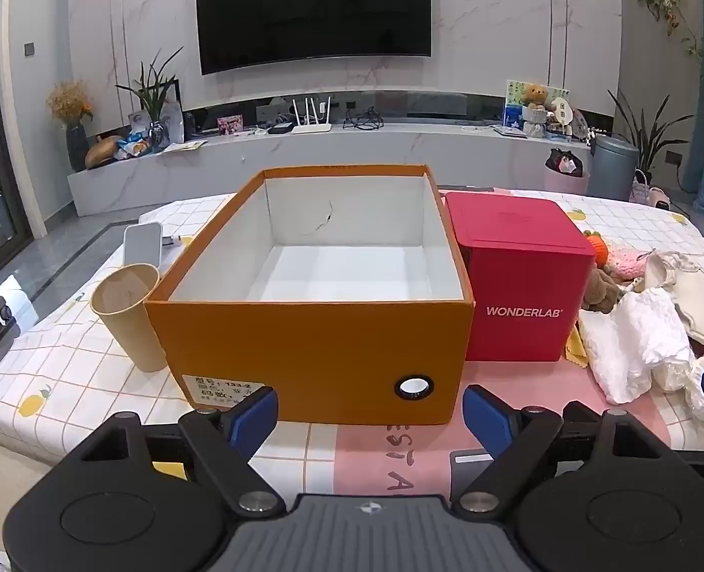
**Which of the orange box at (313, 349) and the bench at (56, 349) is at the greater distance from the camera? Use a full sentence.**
In this photo, of the orange box at (313, 349) and the bench at (56, 349), the more distant one is the bench.

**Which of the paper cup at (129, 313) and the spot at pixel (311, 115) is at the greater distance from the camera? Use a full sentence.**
In this photo, of the paper cup at (129, 313) and the spot at pixel (311, 115), the more distant one is the spot at pixel (311, 115).

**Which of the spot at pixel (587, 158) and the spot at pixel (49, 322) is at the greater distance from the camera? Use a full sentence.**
In this photo, of the spot at pixel (587, 158) and the spot at pixel (49, 322), the more distant one is the spot at pixel (587, 158).

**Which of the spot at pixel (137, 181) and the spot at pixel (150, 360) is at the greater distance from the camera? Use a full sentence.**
In this photo, of the spot at pixel (137, 181) and the spot at pixel (150, 360), the more distant one is the spot at pixel (137, 181).

